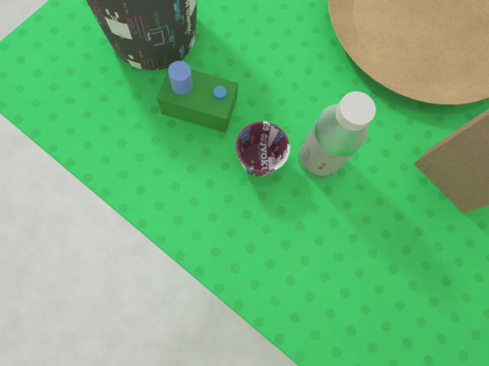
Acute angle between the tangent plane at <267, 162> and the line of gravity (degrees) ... 90 degrees
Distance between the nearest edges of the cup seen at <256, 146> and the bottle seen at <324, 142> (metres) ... 0.018 m
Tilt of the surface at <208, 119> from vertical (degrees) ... 0 degrees
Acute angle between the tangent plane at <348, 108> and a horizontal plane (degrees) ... 0 degrees
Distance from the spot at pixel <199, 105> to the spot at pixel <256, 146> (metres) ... 0.078 m
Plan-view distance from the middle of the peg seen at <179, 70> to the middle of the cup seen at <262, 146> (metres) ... 0.111 m
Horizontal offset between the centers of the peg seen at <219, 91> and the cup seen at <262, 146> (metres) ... 0.076 m
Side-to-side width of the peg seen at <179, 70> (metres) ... 0.022 m
